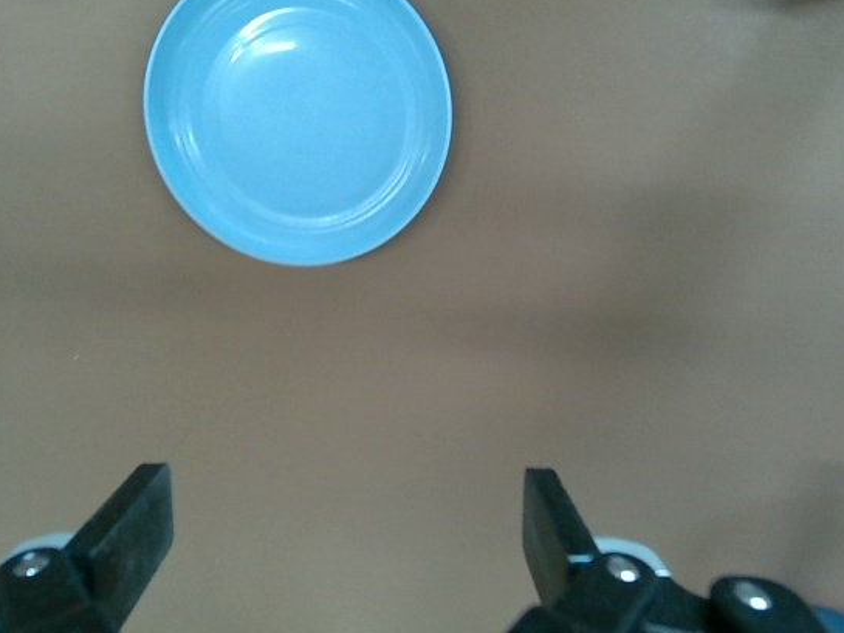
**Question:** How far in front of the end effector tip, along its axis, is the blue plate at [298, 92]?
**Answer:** 0.26 m

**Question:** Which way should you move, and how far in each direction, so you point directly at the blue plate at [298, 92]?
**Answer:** 0.05 m to the left, then 0.15 m up

